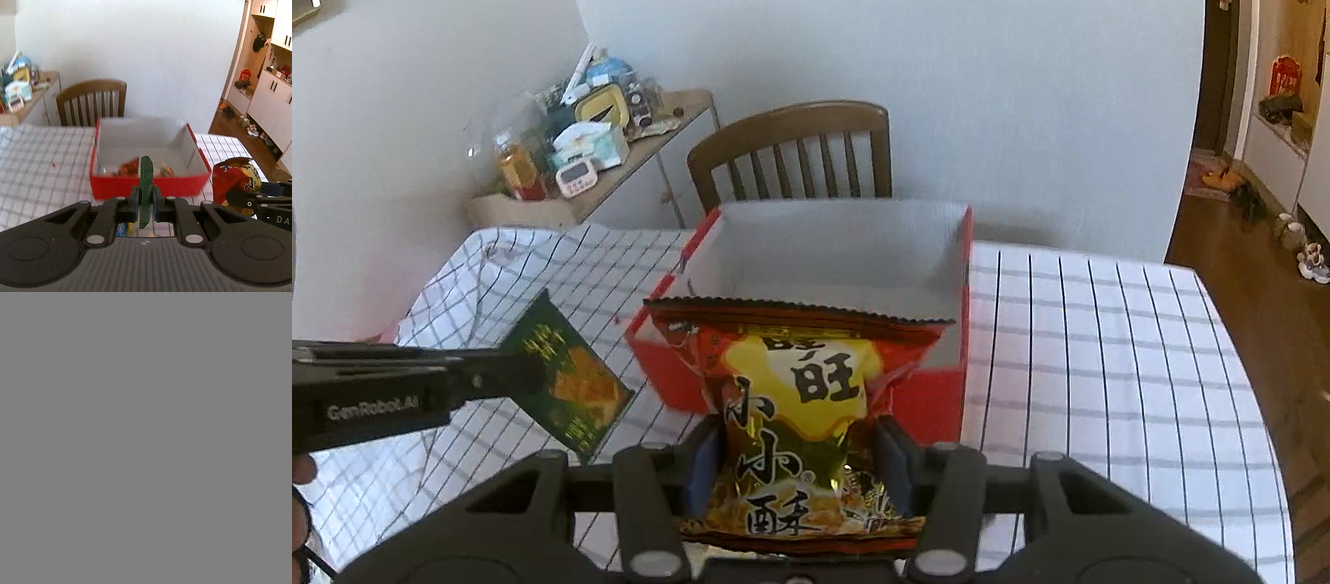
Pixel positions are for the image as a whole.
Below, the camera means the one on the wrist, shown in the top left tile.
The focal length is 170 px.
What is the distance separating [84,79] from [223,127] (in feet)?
6.553

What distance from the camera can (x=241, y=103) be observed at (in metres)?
2.483

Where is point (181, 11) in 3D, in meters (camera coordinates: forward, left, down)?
(0.817, -0.228, -0.876)

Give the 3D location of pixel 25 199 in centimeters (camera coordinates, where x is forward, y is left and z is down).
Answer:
(35.3, 32.6, 14.2)

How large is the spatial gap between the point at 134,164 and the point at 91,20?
38.44 inches

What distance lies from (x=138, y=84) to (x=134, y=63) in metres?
0.156

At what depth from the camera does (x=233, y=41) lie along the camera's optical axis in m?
0.959

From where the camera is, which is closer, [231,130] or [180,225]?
[180,225]

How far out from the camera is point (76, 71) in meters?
1.026

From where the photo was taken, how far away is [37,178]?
410 millimetres

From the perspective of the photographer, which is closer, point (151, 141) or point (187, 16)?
point (151, 141)

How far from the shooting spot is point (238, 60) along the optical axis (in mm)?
2387

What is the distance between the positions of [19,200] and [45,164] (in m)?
0.145

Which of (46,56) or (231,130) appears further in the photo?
(231,130)

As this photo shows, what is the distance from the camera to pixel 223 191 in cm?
18.4

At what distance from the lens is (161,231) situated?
1.167ft

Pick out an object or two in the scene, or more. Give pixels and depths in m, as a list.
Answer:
- flat green snack packet [146, 179]: 0.133 m
- open red box [101, 186]: 0.350 m

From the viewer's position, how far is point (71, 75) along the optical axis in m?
1.034
